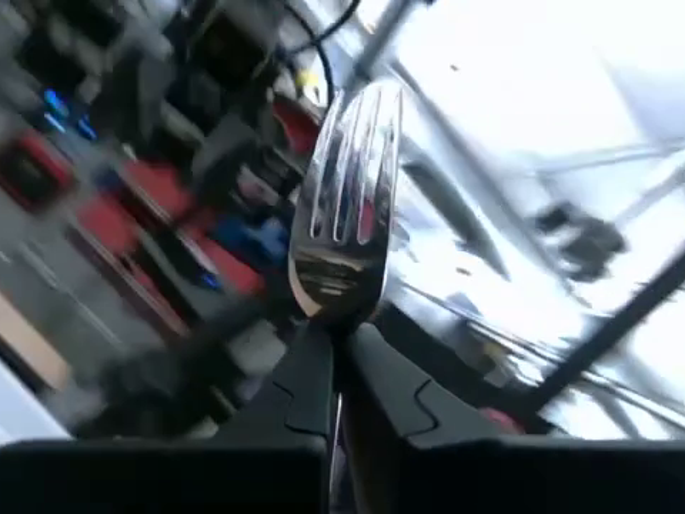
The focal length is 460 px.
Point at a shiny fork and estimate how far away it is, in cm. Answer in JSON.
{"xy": [344, 207], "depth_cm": 9.7}
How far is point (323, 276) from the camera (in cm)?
9.5
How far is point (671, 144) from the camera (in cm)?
264.1
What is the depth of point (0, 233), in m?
2.664
